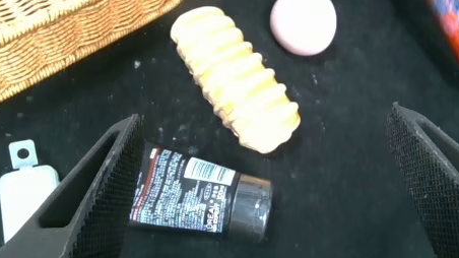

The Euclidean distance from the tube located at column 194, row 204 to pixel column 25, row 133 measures 14.6 cm.
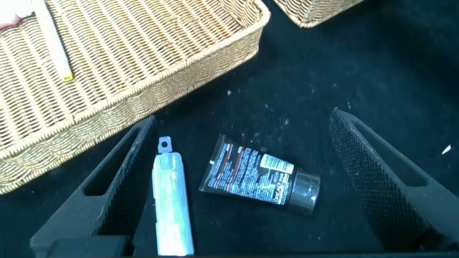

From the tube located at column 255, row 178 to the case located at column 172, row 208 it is 9.8 cm.
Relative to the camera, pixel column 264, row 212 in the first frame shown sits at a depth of 23.2 cm.
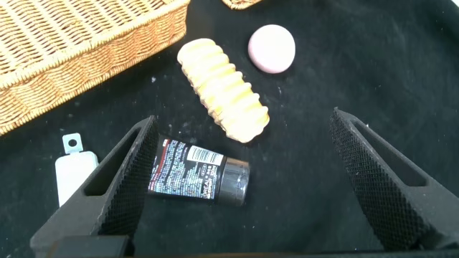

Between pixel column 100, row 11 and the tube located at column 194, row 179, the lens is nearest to the tube located at column 194, row 179.
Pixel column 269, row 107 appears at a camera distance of 32.4 cm.
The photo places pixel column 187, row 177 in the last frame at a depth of 23.3 cm.
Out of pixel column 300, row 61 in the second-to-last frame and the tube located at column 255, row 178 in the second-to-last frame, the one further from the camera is pixel column 300, row 61 in the second-to-last frame.
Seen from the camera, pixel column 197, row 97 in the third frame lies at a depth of 30.2 cm.
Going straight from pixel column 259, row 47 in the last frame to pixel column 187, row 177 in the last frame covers 19.9 cm.
